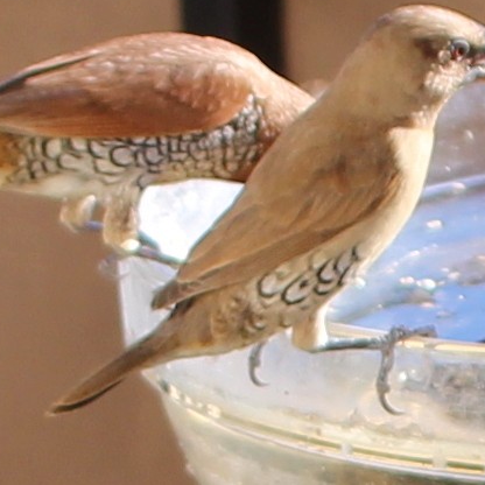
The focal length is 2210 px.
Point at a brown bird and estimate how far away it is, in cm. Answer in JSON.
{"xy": [102, 127], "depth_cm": 43.6}
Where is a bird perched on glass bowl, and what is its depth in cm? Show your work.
Location: (317, 201)
Edge pixels: (65, 410), (475, 22)
Apparent size = sqrt((475 - 65)**2 + (410 - 22)**2) = 564 px
Real size ~ 10.0 cm
Distance = focal length * real size / apparent size = 2210 * 10.0 / 564 = 39.2 cm
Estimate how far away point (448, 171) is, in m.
0.55
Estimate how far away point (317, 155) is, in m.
0.39
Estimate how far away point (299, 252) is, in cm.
38.6
